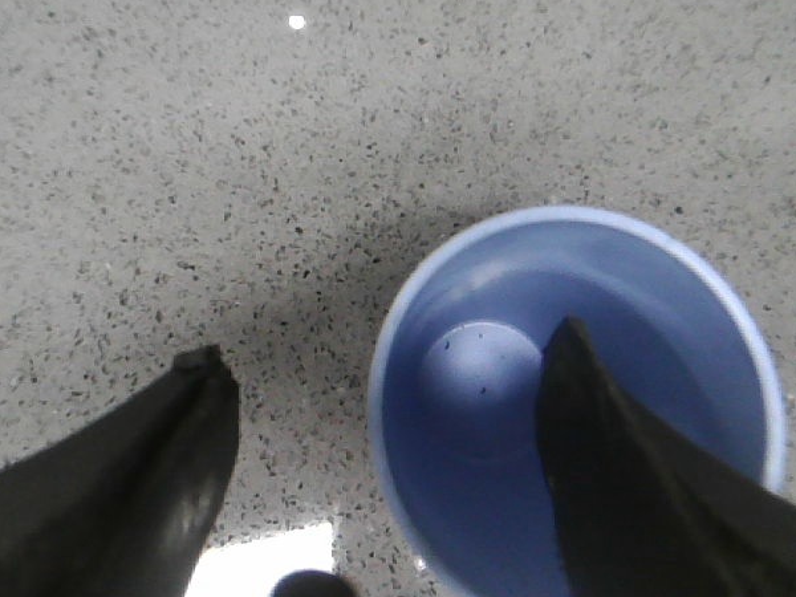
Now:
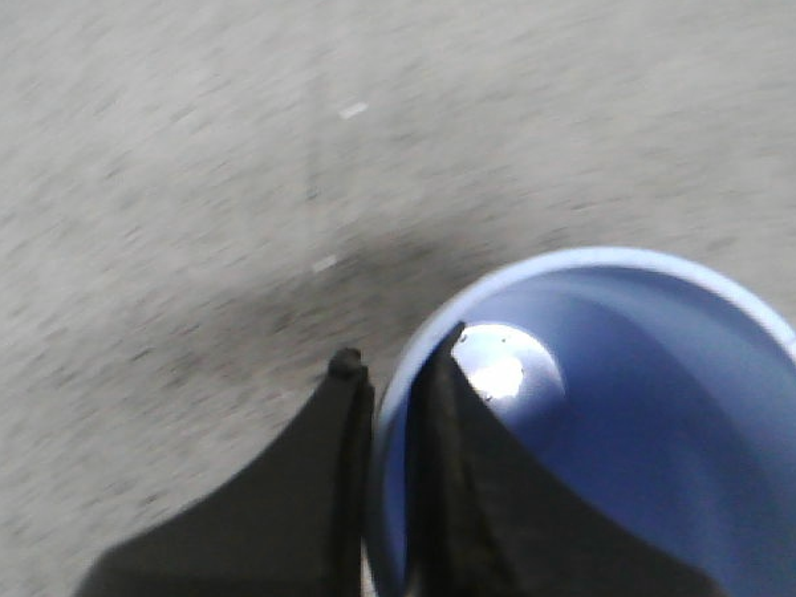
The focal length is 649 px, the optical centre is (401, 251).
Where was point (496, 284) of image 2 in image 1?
moved
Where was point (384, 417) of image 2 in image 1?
on the gripper
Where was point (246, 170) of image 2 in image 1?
[492, 97]
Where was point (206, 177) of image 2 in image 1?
[453, 98]
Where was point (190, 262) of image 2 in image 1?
[431, 178]
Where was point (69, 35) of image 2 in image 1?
out of view
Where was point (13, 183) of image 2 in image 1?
[273, 82]
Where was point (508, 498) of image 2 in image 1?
on the gripper
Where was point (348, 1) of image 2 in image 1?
out of view
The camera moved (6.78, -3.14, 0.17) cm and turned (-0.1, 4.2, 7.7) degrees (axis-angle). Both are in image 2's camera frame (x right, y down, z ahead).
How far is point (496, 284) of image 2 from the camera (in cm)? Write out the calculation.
Match in image 1: it moved, so can't triangulate
Estimated depth ≈ 11.0 cm
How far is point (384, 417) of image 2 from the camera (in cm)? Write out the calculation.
Match in image 1: it moves with the camera, so can't triangulate
Estimated depth ≈ 10.5 cm
